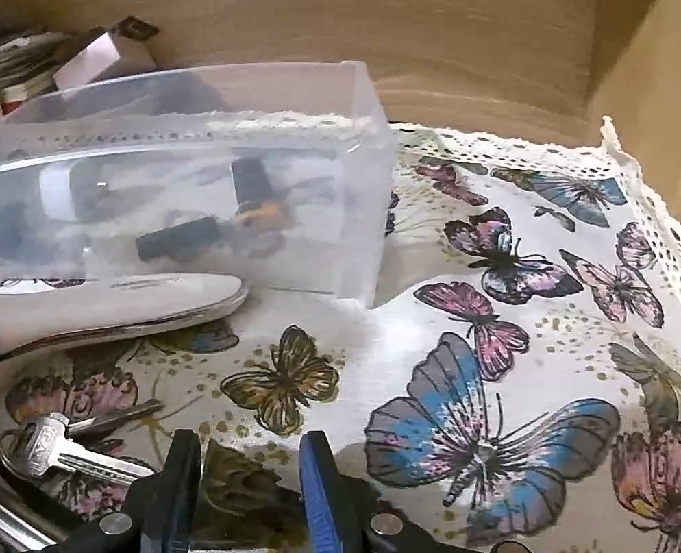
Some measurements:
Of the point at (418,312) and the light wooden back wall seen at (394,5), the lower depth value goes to the point at (418,312).
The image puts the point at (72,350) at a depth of 15.3 centimeters.
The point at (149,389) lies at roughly 14.3 centimeters from the camera.
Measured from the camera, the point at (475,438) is 13.8 centimeters away.
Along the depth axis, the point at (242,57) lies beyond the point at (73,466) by 25.3 centimeters.
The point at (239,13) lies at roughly 33.6 centimeters from the camera.
